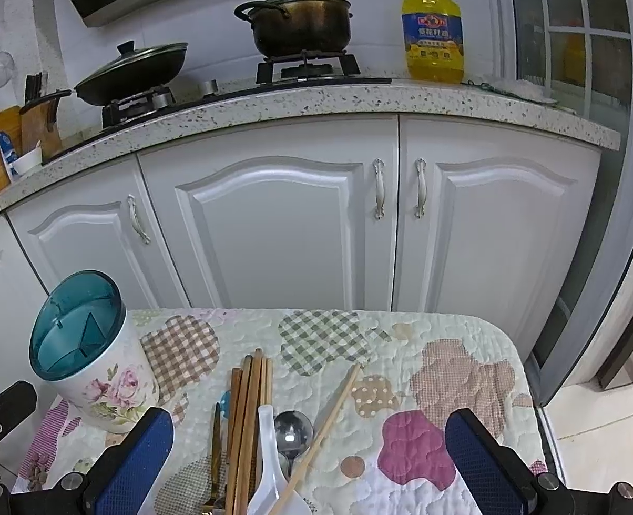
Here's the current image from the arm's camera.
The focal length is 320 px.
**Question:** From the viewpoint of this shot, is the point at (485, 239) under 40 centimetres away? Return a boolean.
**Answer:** False

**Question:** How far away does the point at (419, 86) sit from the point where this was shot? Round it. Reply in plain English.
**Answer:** 42 centimetres from the camera.

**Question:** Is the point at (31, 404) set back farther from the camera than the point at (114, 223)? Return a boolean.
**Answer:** False

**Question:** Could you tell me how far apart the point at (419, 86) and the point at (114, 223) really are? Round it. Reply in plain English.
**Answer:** Looks like 59 centimetres.

